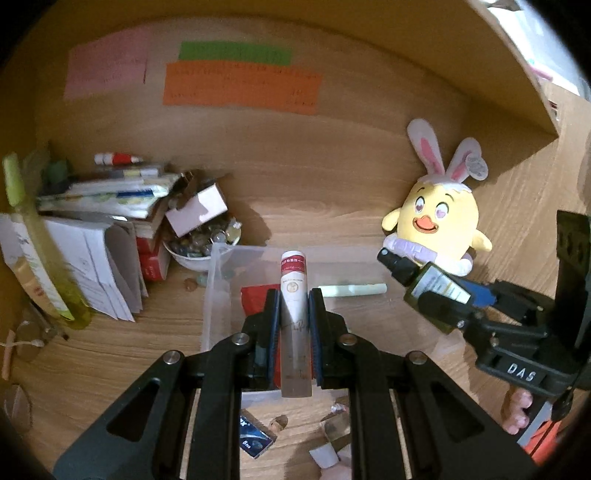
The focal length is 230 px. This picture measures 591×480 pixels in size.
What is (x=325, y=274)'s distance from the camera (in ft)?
0.97

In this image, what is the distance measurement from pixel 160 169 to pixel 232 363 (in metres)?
0.26

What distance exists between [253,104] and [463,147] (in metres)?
0.38

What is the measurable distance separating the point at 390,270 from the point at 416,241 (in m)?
0.19

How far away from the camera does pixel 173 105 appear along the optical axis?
22.7cm

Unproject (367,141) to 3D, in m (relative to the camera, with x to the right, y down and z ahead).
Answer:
(0.116, -0.157, 0.329)

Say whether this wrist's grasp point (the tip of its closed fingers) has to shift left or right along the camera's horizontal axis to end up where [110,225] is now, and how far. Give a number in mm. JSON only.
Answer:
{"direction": "left", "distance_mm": 165}

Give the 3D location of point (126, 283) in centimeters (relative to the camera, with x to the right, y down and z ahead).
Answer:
(-18.4, 4.9, 19.4)

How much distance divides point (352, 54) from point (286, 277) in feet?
1.03

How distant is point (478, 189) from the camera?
324 mm

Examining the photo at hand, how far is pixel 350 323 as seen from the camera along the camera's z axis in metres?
0.27

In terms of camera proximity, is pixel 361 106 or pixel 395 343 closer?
pixel 395 343

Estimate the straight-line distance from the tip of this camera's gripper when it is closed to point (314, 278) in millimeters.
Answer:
174

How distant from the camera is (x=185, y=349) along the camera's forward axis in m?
0.21

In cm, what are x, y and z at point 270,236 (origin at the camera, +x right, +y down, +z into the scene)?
(-4.3, -0.4, 39.1)

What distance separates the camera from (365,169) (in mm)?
361

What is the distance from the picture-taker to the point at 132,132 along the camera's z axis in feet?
0.74

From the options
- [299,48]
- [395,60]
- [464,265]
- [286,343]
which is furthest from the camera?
[464,265]

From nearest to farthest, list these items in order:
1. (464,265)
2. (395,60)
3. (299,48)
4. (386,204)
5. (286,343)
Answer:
(286,343)
(299,48)
(395,60)
(464,265)
(386,204)

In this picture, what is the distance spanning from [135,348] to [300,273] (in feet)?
0.72

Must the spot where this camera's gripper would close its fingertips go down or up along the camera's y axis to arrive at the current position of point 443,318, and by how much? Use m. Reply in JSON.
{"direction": "down", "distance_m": 0.021}

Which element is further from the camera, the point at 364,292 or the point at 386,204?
the point at 386,204

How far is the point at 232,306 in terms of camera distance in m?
0.26

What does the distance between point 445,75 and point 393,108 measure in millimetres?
130

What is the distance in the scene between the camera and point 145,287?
0.782 feet

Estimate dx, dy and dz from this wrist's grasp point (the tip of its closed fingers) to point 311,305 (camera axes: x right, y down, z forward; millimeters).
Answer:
(8, -2, -25)

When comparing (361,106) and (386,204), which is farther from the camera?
(386,204)
